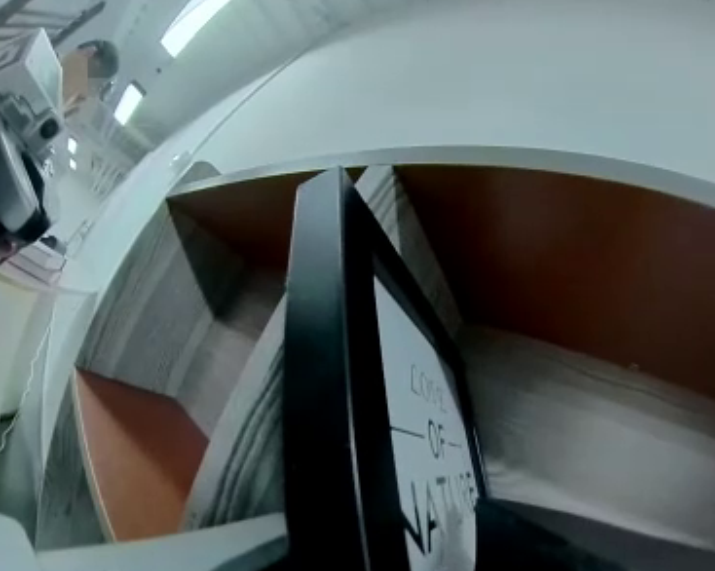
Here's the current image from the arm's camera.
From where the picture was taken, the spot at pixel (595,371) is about 5.3in away.
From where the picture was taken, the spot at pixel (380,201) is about 4.4in away.
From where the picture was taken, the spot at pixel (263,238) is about 10.8in away.
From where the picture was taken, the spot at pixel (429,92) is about 18.1in away.
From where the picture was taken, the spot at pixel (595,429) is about 4.7in away.
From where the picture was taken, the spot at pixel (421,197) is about 4.6in away.
